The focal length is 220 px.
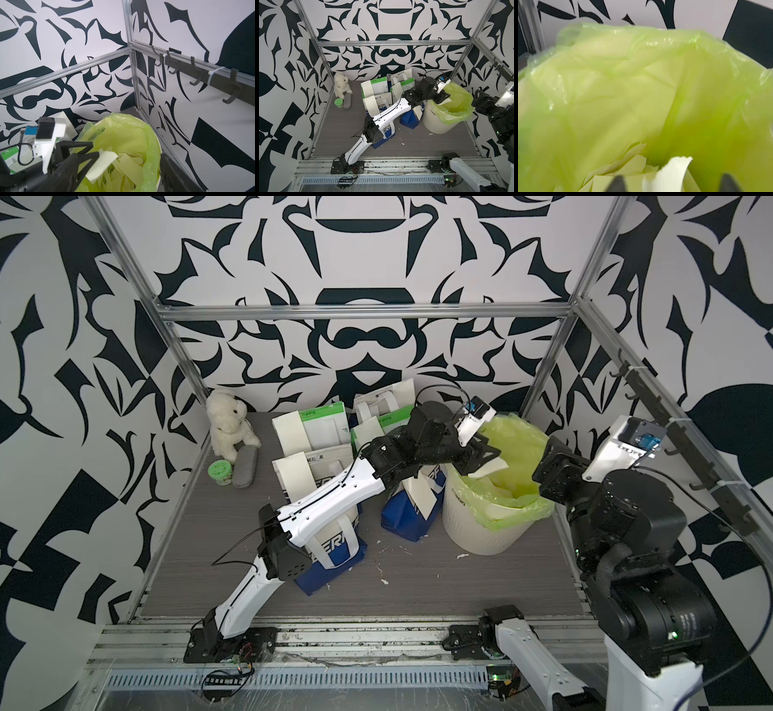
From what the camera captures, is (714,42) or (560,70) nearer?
(560,70)

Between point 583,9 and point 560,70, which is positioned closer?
point 560,70

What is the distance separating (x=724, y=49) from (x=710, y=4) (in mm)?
180

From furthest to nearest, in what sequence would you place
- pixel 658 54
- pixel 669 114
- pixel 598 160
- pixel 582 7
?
pixel 582 7
pixel 598 160
pixel 669 114
pixel 658 54

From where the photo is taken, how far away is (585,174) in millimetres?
323

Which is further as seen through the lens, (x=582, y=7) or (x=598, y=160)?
(x=582, y=7)

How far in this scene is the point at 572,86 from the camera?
20.9 centimetres

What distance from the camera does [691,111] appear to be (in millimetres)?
290

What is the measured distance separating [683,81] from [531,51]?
53.1cm

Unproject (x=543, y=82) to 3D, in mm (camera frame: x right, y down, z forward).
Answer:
(-79, -12, 181)

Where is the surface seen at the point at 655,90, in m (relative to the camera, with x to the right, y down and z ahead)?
(0.015, -0.008, 0.279)

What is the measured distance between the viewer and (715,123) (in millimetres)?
273

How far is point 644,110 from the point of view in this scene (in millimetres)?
303

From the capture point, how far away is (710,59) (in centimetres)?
22.3

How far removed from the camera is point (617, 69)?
230mm

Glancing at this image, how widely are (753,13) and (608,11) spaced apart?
288 mm

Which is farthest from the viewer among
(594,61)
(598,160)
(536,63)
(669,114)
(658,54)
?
(598,160)

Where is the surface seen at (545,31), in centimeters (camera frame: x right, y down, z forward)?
(-26.1, -16.2, 59.3)

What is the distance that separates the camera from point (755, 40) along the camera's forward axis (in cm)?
36.7

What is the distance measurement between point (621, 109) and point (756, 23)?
0.264 m

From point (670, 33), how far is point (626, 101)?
0.334ft

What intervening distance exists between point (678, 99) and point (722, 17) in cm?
18.0

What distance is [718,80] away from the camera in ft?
0.763
